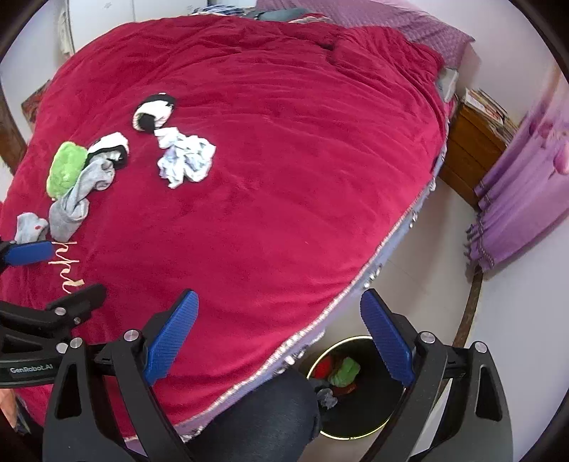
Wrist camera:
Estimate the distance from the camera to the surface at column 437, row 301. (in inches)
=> 27.8 inches.
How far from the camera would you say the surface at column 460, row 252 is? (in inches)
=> 32.9 inches.
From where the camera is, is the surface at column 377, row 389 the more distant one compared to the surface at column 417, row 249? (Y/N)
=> N.
